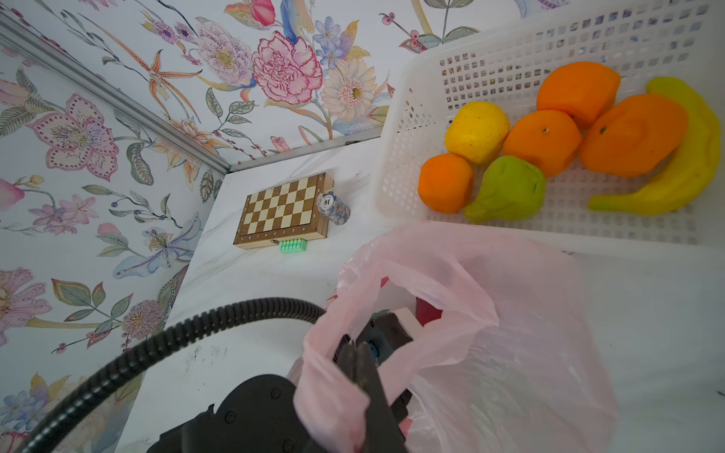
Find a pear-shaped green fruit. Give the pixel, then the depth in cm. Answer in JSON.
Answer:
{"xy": [510, 187], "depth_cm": 26.9}

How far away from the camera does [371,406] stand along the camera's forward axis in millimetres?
65

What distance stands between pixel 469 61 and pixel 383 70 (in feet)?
0.46

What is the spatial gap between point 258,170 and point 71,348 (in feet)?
1.78

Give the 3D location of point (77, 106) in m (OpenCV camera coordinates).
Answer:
(-0.619, -0.230, 0.565)

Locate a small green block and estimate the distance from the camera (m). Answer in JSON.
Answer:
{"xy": [293, 246], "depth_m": 0.487}

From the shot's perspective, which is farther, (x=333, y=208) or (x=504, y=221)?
(x=333, y=208)

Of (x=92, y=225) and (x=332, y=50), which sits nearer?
(x=332, y=50)

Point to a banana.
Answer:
[686, 165]

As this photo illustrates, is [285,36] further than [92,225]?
No

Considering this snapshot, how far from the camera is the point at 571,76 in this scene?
0.28 m

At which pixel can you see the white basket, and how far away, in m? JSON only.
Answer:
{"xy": [401, 117], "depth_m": 0.361}

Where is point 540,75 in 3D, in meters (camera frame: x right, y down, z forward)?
(0.250, -0.178, 0.340)

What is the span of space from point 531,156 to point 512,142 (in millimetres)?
26

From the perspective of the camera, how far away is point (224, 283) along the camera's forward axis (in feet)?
1.89

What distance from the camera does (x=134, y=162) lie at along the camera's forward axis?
64.9 cm

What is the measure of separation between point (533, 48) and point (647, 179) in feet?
0.63

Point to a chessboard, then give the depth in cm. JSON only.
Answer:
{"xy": [282, 208], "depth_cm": 52.5}

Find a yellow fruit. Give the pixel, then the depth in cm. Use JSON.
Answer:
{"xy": [476, 131], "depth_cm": 31.3}

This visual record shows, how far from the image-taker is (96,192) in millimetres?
588

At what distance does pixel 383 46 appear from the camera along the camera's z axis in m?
0.41

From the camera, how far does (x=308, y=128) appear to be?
598mm

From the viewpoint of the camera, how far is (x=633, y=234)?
256mm
